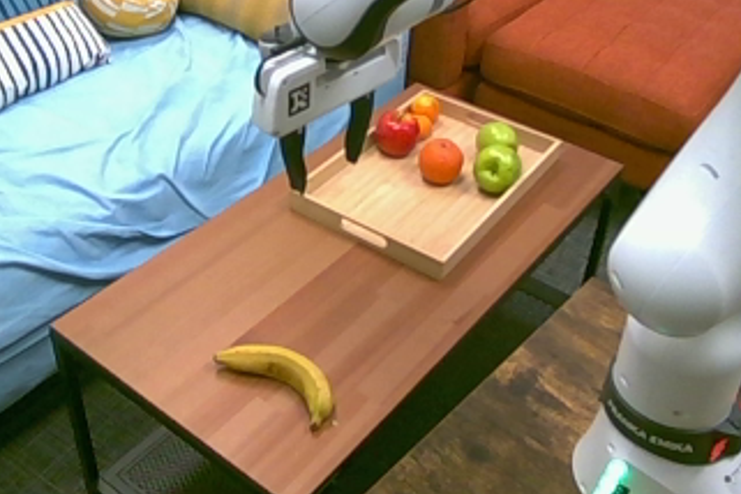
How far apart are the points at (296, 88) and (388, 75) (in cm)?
14.6
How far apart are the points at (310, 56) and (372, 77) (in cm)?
10.8
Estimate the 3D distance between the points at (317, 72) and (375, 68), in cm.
9.4
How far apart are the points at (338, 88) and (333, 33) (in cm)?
20.5
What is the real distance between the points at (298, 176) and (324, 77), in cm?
12.4
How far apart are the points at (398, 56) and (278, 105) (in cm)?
18.1
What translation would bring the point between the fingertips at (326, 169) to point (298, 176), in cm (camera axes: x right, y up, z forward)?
-3.2, -0.7, -4.2
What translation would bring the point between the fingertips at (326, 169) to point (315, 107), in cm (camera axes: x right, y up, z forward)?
-1.4, 6.7, -9.5
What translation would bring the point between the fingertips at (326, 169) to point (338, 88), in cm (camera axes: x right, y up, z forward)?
1.1, 8.8, -8.0
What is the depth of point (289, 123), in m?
0.945
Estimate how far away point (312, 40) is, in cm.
79.5
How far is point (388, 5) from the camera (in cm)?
74.4
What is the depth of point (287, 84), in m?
0.916
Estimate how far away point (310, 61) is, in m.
0.929
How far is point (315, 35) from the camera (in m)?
0.788
